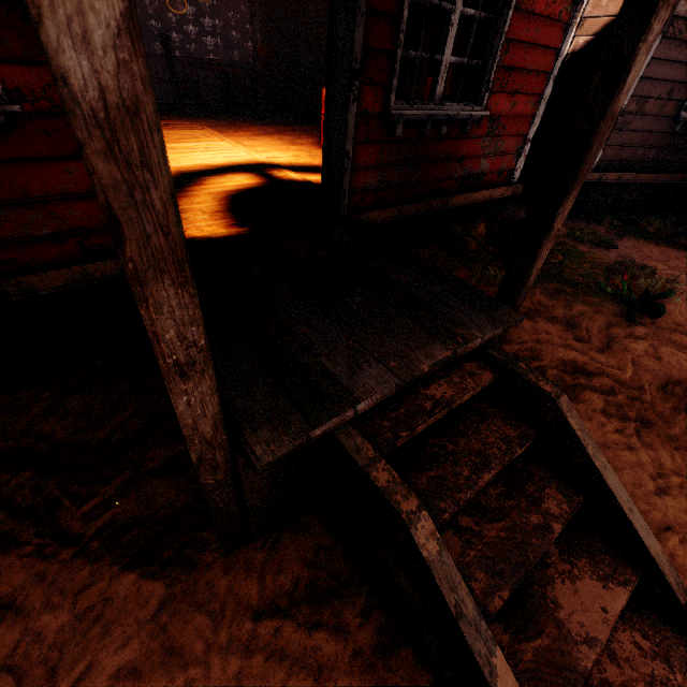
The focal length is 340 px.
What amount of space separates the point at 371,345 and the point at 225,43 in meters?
10.2

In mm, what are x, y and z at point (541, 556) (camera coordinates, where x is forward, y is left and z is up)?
(1807, -1042, -1121)

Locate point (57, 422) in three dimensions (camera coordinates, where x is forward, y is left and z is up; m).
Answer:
(2.40, 2.00, -0.55)

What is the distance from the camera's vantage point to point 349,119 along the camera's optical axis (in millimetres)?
2766

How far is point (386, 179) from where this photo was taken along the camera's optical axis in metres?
3.51

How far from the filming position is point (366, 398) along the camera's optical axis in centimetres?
163

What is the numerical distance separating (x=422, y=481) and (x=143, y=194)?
1609 mm

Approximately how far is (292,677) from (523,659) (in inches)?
39.7

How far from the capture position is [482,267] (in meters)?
4.31

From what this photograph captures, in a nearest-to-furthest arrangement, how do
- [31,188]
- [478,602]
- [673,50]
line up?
[478,602] → [31,188] → [673,50]

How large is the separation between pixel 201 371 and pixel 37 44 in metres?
1.98

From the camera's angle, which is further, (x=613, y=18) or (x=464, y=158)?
(x=613, y=18)

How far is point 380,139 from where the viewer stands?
10.4ft

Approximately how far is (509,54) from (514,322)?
3.19m

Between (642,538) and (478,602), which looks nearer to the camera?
(478,602)

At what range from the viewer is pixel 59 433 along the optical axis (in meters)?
2.35

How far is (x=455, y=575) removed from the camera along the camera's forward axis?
1.30m

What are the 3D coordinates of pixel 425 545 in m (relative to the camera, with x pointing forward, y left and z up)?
(1.29, -0.31, -0.76)

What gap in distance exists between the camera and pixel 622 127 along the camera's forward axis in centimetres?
534

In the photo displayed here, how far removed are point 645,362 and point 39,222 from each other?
4855 mm

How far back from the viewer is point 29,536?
185 centimetres

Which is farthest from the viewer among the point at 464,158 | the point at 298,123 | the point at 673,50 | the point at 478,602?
the point at 298,123
